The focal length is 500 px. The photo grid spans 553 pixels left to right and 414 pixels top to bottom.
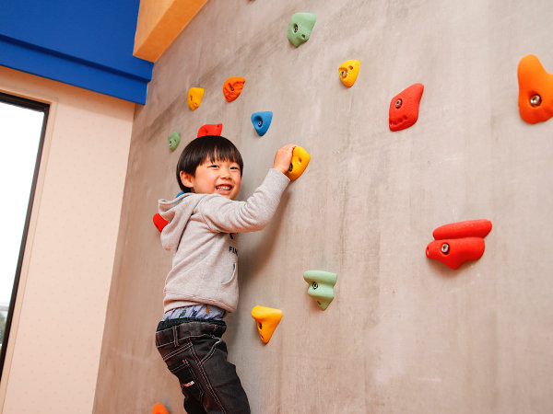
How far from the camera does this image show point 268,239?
1.58 meters

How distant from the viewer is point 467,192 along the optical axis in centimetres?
101

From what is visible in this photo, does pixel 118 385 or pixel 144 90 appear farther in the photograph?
pixel 144 90

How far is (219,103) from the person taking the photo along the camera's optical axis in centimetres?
212

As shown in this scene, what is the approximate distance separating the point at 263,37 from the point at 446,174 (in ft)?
3.57

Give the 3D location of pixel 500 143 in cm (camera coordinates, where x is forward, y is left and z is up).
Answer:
(97, -43, 12)

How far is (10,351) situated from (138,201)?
106 cm

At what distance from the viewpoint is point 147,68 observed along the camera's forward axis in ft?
10.0

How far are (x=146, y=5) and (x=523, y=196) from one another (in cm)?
270

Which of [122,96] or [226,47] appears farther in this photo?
[122,96]

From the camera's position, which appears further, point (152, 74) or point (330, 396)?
point (152, 74)

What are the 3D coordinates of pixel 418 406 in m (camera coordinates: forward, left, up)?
(1.00, -0.29, -0.40)

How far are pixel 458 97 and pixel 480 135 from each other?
0.11 meters

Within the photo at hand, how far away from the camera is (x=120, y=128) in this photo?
3195mm

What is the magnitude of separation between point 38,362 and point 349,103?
2350 millimetres

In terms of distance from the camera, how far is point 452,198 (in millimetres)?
1032

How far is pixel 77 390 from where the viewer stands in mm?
2811

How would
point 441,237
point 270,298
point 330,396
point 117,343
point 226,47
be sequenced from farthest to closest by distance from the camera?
point 117,343, point 226,47, point 270,298, point 330,396, point 441,237

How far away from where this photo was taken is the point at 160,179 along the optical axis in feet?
8.43

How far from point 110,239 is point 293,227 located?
6.22 ft

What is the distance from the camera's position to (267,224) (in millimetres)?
1546

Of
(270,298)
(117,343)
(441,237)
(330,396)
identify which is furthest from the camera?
(117,343)

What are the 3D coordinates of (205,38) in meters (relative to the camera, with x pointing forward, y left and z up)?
(2.41, 0.35, 0.82)
